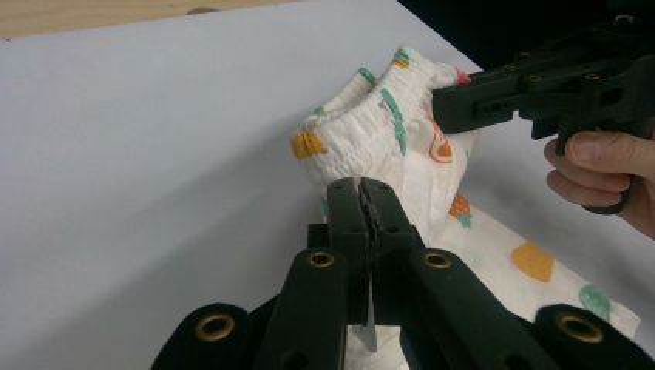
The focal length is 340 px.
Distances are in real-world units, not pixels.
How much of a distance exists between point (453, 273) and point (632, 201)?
223 millimetres

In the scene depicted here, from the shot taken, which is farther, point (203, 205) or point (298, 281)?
point (203, 205)

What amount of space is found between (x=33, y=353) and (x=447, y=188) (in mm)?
176

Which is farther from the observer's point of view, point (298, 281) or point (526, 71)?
point (526, 71)

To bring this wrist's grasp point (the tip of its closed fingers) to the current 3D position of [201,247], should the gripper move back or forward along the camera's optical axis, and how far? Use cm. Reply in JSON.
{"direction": "forward", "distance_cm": 3.7}

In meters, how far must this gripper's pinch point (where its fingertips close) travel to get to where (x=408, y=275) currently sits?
0.05

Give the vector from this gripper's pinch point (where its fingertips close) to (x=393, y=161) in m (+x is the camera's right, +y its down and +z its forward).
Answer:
(0.015, -0.016, 0.017)

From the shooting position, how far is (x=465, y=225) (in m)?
0.22

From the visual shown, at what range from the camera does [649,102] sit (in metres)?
0.15

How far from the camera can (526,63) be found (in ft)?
0.58

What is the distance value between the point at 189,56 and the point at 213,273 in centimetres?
15.3

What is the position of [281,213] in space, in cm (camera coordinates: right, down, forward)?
(-2.3, 1.5, 17.5)

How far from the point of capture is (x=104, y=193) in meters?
0.15

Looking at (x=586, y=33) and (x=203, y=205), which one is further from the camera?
(x=586, y=33)

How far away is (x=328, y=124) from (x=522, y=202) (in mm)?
229

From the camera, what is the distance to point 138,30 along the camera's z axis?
0.721 feet

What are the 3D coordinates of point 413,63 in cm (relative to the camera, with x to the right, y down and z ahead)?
(4.2, -5.8, 15.9)

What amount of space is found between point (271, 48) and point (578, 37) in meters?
0.20

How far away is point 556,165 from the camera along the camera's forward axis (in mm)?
208

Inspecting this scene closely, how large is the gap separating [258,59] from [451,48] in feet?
0.88

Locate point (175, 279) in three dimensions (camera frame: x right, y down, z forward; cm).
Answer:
(-6.2, 3.9, 13.7)

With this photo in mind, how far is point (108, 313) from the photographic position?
0.395 ft

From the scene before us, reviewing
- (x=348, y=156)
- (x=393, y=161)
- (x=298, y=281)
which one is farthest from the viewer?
(x=393, y=161)

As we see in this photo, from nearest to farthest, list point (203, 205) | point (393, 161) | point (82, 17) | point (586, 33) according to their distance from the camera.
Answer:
point (393, 161) → point (203, 205) → point (586, 33) → point (82, 17)

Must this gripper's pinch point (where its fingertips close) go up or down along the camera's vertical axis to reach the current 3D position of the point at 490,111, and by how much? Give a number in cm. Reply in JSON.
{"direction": "up", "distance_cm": 4.3}

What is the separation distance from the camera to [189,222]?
0.15 metres

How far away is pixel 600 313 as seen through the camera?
219 mm
